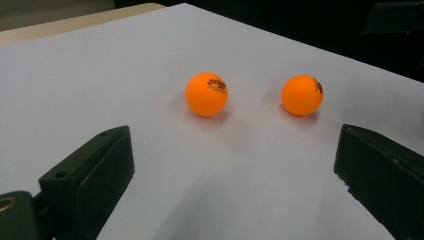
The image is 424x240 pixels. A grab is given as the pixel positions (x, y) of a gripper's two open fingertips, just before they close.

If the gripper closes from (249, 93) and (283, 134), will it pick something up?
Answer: No

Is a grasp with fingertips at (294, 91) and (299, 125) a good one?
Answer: Yes

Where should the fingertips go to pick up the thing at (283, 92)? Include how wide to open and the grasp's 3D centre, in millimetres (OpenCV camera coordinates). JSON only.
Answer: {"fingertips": [[277, 89], [314, 127]], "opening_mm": 61, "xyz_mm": [84, -14, 221]}

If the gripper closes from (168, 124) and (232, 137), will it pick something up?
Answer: No

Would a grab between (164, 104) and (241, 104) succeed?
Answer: Yes

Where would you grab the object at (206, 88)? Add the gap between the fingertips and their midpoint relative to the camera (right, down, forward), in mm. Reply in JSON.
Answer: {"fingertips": [[176, 102], [233, 111]], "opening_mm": 54, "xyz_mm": [-6, -13, 205]}

